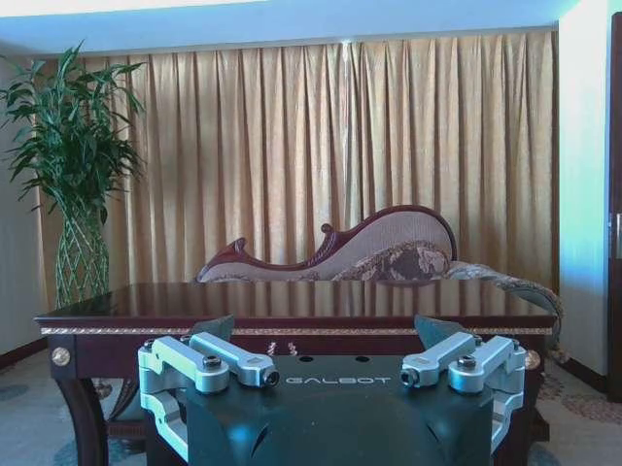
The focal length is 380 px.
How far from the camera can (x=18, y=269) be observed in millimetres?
2885

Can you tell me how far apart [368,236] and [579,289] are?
130.6cm

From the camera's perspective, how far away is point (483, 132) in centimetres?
291.7

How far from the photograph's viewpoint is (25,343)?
292.7 cm

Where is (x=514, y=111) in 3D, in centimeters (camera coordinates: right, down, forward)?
(158.7, -95.2, 288.7)

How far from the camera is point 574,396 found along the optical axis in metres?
2.068

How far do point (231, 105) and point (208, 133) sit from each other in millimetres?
289

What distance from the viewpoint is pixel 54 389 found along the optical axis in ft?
7.554

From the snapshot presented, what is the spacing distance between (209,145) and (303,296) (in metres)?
2.302

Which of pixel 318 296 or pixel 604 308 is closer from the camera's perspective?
pixel 318 296

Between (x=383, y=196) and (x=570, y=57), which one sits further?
(x=383, y=196)

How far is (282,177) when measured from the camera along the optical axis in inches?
117.31

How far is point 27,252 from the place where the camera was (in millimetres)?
2970

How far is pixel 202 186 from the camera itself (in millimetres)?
3043

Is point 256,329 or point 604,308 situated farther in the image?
point 604,308

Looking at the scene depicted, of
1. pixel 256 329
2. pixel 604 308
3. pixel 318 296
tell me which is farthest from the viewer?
pixel 604 308

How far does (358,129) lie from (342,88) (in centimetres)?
33.4

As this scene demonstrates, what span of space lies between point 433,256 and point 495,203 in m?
1.123

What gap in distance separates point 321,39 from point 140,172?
1734mm

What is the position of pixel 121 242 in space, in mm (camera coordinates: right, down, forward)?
(-1516, 57, 3097)

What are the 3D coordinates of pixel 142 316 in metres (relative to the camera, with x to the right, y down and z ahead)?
(-0.385, 0.191, 0.884)

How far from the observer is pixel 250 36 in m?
2.639

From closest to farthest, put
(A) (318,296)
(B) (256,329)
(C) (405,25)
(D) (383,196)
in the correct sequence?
(B) (256,329), (A) (318,296), (C) (405,25), (D) (383,196)
